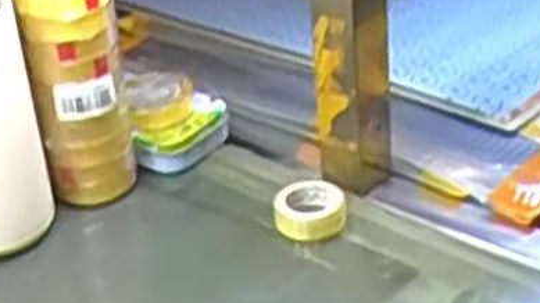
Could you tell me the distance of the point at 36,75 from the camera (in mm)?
537

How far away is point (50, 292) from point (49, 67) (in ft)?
0.420

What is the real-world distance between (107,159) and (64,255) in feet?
0.189

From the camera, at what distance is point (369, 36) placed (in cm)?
51.9

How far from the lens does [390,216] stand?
549 mm

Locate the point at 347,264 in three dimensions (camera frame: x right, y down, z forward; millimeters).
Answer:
(38, 55, 522)

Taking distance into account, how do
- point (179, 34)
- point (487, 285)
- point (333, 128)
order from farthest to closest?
point (179, 34), point (333, 128), point (487, 285)

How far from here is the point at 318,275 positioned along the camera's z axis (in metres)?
0.525

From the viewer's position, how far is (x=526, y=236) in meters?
0.528

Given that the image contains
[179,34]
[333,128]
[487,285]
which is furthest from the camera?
[179,34]

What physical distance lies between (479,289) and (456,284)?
0.038ft

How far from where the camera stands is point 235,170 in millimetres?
598

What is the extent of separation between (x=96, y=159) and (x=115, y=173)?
0.014 metres

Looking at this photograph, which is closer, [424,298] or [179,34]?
[424,298]

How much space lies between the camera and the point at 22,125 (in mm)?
537

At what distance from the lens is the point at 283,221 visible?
0.544 metres

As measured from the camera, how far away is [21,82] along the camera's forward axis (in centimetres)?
52.4

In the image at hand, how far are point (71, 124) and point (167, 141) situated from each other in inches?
2.40

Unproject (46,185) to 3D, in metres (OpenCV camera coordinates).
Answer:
(-0.116, 0.018, 0.553)

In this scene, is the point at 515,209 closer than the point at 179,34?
Yes

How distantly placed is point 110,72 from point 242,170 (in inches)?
3.85

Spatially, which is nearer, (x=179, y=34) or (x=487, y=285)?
(x=487, y=285)

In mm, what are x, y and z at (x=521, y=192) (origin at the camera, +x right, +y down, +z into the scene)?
(129, 21, 551)
